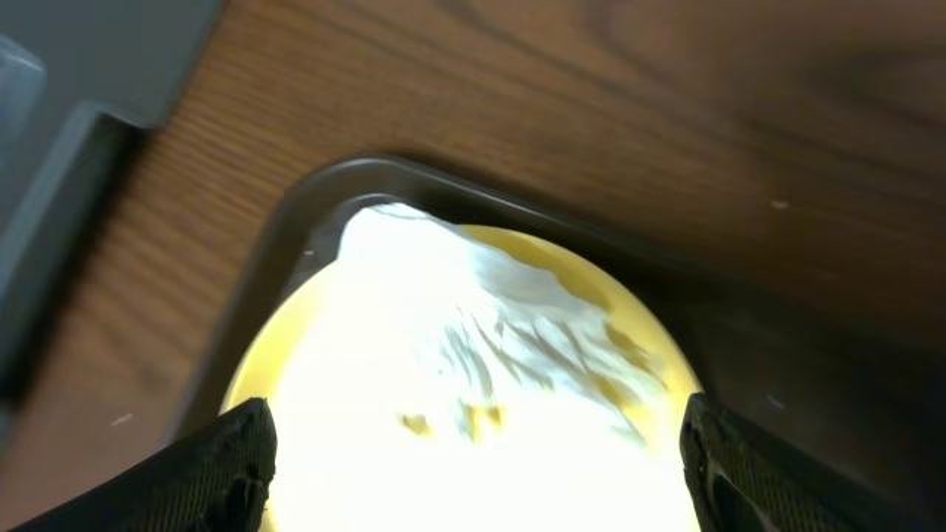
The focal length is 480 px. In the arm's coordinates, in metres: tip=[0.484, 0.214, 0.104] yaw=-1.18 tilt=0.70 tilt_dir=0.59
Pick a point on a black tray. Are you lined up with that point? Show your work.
Black tray: at (829, 384)
Spot straight below the gripper: (506, 417)
Gap right in the image ≈ 0.120 m
Gap up in the image ≈ 0.011 m
Image right, in the arm's axes = (cos(yaw), sin(yaw)) = (cos(-1.18), sin(-1.18)) = (0.381, -0.925)
Image up, in the arm's axes = (-sin(yaw), cos(yaw)) = (0.925, 0.381)
Move = gap right · image right + gap up · image up = 0.120 · (0.381, -0.925) + 0.011 · (0.925, 0.381) = (0.056, -0.107) m
New position = tip + move = (0.484, 0.214) + (0.056, -0.107) = (0.540, 0.107) m
Distance to move = √(0.056² + (-0.107)²) = 0.121 m
Lined up (within 0.02 m)? 0.121 ≥ 0.02, so no
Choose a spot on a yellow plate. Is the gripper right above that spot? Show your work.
Yellow plate: at (589, 282)
Spot straight below the gripper: (506, 417)
Gap right in the image ≈ 0.032 m
Gap up in the image ≈ 0.049 m
Image right, in the arm's axes = (cos(yaw), sin(yaw)) = (cos(-1.18), sin(-1.18)) = (0.381, -0.925)
Image up, in the arm's axes = (-sin(yaw), cos(yaw)) = (0.925, 0.381)
Move = gap right · image right + gap up · image up = 0.032 · (0.381, -0.925) + 0.049 · (0.925, 0.381) = (0.058, -0.011) m
New position = tip + move = (0.484, 0.214) + (0.058, -0.011) = (0.542, 0.203) m
Distance to move = √(0.058² + (-0.011)²) = 0.059 m
Lined up (within 0.02 m)? 0.059 ≥ 0.02, so no
